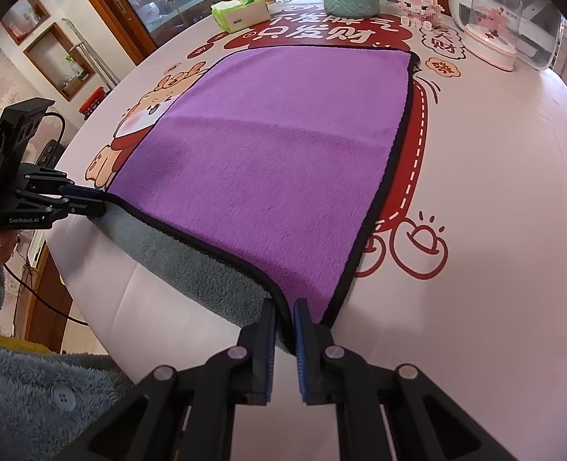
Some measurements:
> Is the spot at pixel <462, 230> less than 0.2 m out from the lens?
yes
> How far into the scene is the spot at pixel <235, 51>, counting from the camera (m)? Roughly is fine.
0.32 m or so.
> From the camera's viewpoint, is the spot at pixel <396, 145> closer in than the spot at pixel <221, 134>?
yes
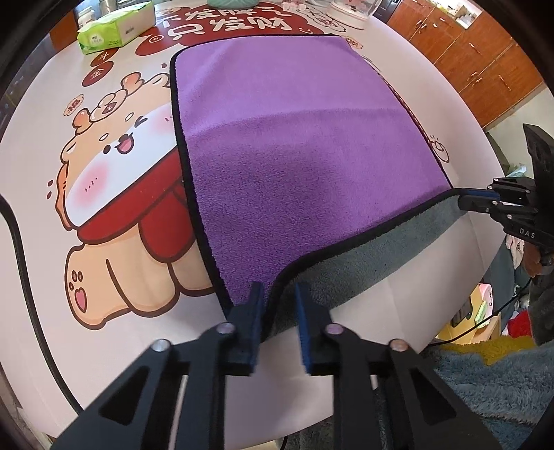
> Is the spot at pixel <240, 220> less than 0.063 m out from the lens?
no
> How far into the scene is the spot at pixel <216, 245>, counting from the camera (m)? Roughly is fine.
0.14 m or so.
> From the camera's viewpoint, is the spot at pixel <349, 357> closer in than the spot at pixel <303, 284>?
yes
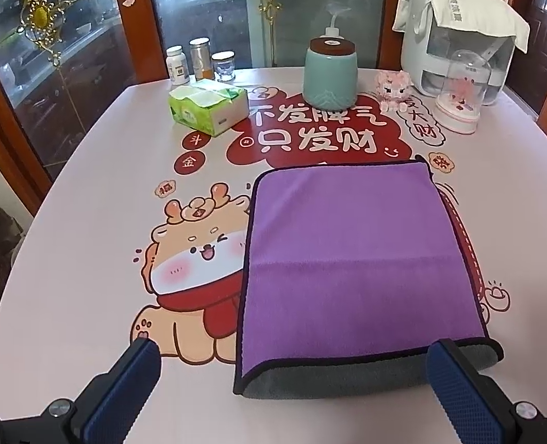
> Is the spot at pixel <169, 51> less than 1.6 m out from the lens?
yes
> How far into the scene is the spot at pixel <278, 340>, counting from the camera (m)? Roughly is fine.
0.32 m or so.
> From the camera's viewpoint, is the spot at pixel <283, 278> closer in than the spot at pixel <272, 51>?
yes
